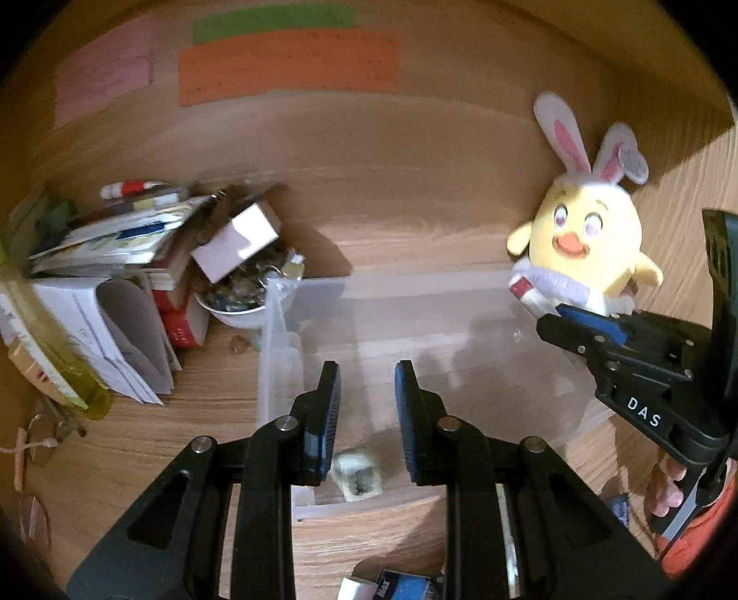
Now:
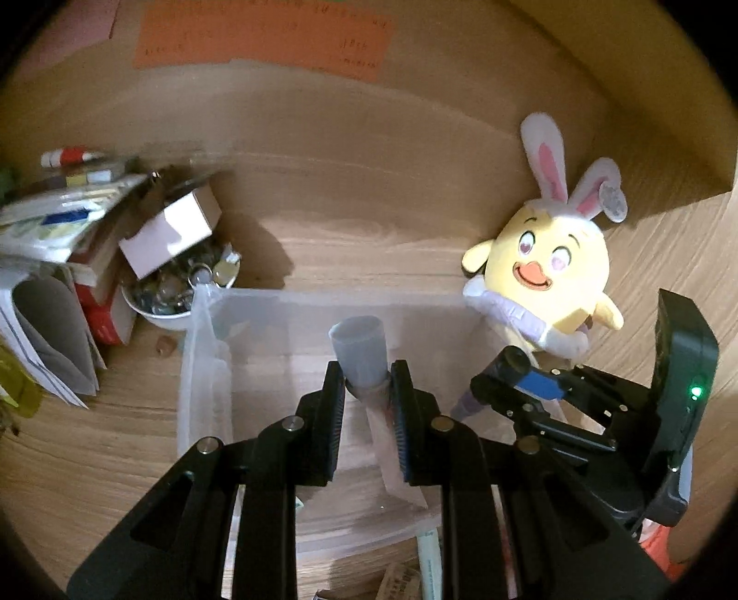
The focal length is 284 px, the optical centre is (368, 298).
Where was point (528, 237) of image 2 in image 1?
[561, 210]
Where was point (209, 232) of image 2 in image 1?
[275, 235]
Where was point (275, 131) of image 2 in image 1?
[318, 147]
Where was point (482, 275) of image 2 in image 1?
[527, 256]
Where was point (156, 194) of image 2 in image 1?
[223, 208]
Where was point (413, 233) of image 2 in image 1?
[456, 224]
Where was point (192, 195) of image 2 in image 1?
[255, 205]
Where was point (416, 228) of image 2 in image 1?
[459, 219]
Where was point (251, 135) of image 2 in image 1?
[298, 153]
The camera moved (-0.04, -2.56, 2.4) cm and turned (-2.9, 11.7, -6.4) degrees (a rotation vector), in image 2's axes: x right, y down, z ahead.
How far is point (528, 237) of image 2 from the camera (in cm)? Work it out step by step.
Match in image 1: (561, 210)
Lens distortion: too large to triangulate
Depth ≈ 27.1 cm
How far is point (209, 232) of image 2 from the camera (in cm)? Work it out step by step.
Match in image 1: (275, 235)
Lens distortion: too large to triangulate
Depth ≈ 17.0 cm
